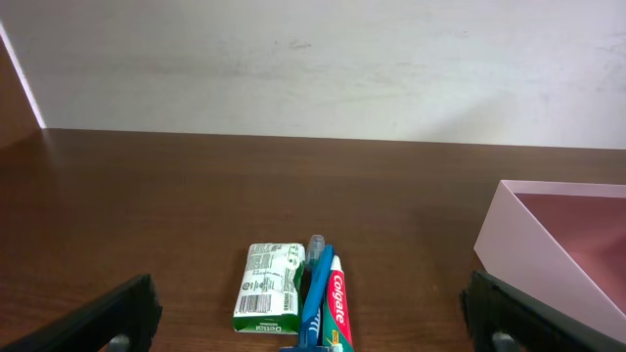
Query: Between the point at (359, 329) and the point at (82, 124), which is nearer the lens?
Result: the point at (359, 329)
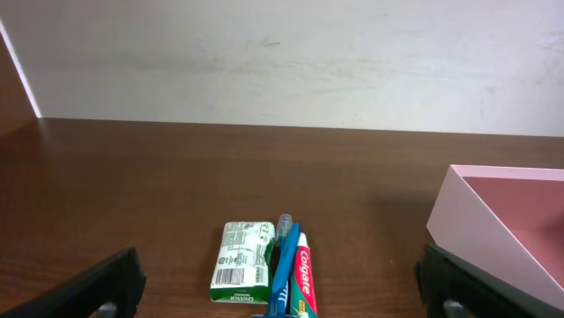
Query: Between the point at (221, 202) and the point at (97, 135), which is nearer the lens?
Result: the point at (221, 202)
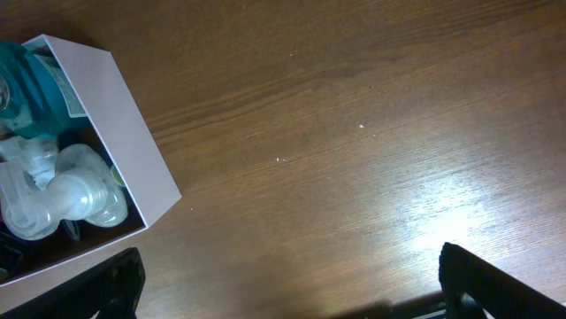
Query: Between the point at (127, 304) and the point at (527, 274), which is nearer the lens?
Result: the point at (127, 304)
